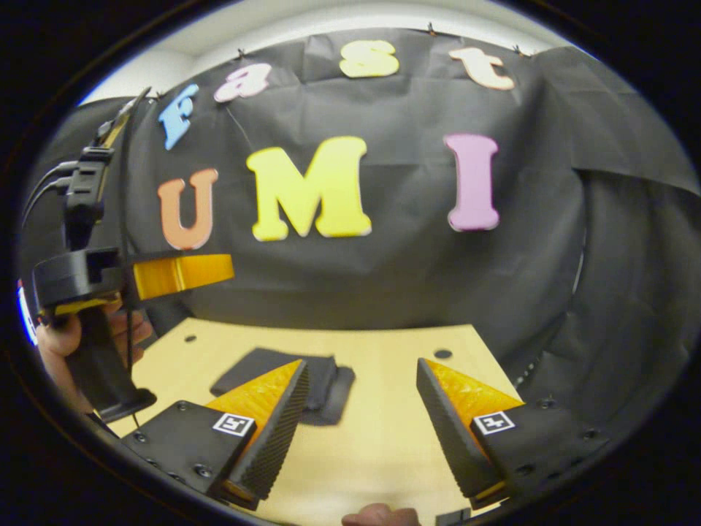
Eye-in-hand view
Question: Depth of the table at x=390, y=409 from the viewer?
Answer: 40.8 cm.

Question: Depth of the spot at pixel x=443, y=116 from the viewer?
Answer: 52.7 cm.

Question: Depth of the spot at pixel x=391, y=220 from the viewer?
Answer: 63.2 cm.

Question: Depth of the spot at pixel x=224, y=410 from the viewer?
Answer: 7.7 cm.

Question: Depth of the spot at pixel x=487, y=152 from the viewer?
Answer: 51.9 cm.

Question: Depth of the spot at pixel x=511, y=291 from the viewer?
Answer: 61.0 cm.

